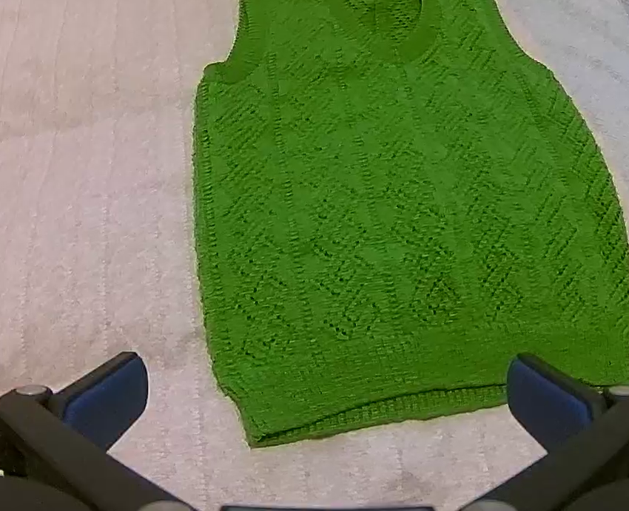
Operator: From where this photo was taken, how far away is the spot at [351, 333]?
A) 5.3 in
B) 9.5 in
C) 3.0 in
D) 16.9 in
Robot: D
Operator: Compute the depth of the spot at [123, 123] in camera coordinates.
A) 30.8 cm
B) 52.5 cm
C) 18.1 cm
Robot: B
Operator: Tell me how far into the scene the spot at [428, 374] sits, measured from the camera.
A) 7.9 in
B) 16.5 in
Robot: B
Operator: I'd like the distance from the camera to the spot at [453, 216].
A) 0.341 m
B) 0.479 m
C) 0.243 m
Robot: B
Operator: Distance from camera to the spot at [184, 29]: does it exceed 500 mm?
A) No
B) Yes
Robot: B
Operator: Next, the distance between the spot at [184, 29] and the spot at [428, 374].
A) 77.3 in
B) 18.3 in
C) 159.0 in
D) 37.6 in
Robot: B
